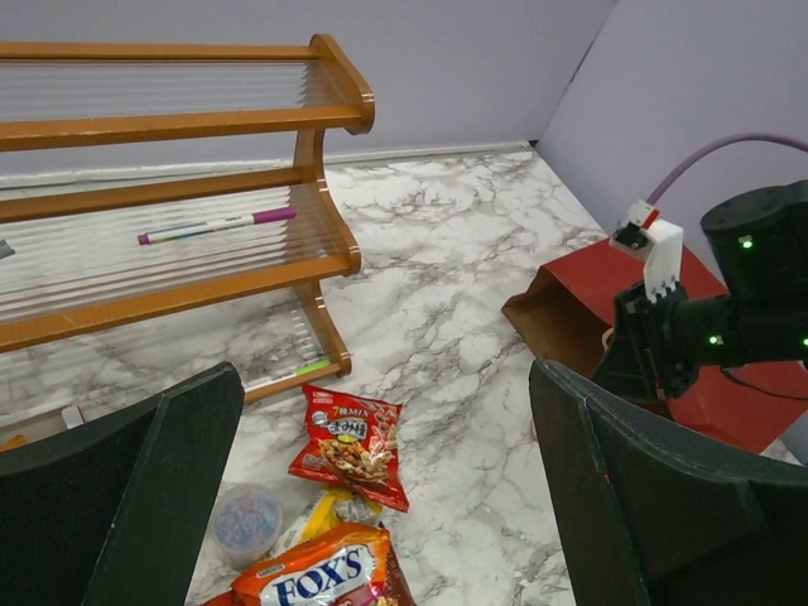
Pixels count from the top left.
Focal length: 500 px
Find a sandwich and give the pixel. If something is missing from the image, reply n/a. n/a
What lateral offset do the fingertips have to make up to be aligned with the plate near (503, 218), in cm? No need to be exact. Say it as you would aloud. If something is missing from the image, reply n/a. n/a
Where in the image can you see a red packet? If something is missing from the image, reply n/a. (347, 447)
